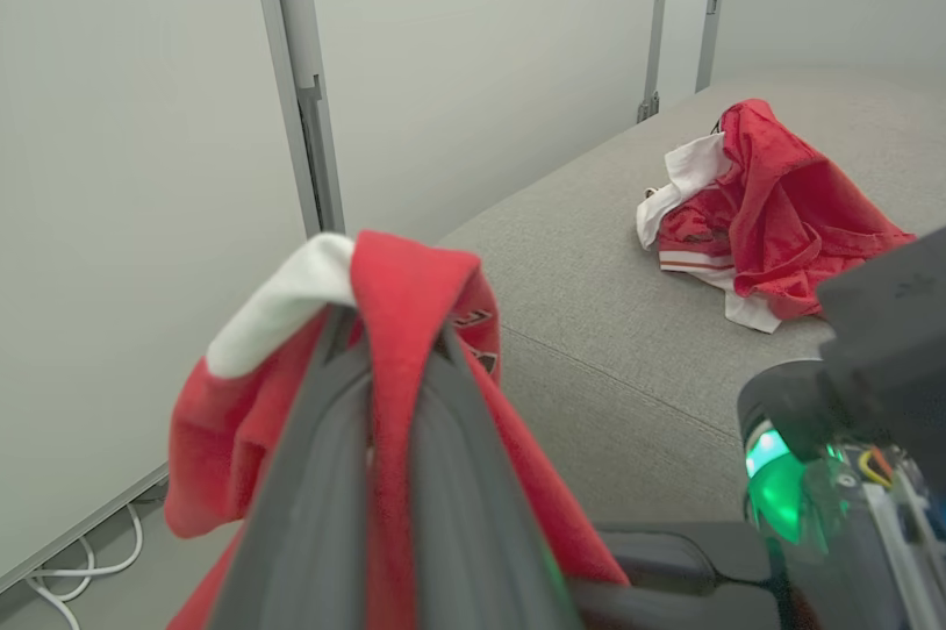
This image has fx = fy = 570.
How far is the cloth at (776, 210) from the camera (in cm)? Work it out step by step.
True span ≈ 12.7 cm
Opposite edges: (710, 283), (825, 157)
Span in the image = √((825 − 710)² + (283 − 157)²) = 171 px
Distance = focal length × true span / span in the image = 570 × 12.7 / 171 = 42.3 cm
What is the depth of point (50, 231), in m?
0.56
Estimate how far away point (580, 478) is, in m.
0.46
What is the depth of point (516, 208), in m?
0.68
